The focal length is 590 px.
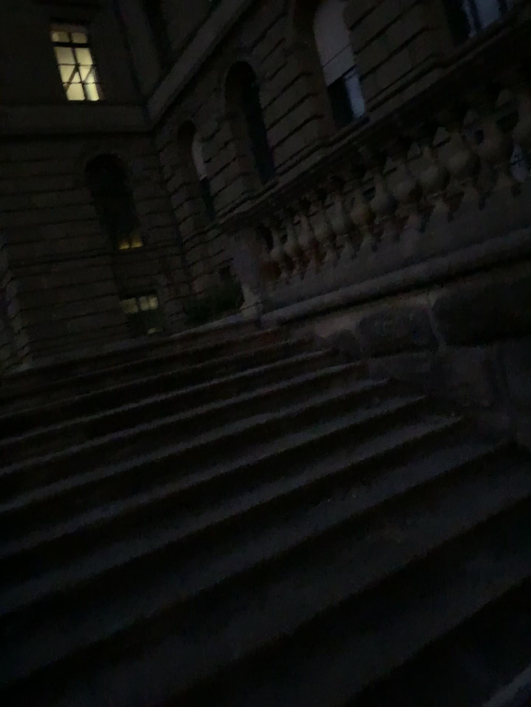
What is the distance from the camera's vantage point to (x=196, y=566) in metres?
2.75

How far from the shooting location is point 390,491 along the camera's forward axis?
3.29 metres

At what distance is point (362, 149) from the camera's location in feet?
14.7

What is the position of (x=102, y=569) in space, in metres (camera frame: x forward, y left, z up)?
(2.71, 0.75, -1.03)

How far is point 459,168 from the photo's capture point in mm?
3871

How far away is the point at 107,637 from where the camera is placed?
2336 millimetres

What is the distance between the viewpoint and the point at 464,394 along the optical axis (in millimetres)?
3922

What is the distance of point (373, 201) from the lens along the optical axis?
182 inches

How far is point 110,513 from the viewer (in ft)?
10.2

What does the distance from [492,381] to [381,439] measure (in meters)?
0.80

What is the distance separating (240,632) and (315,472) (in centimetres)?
118

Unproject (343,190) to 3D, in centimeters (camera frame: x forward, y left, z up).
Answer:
(497, -67, 132)

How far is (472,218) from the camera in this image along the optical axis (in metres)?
3.81

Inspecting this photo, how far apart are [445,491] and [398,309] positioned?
1486 millimetres

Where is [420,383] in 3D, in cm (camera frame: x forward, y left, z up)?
(421, -112, -27)
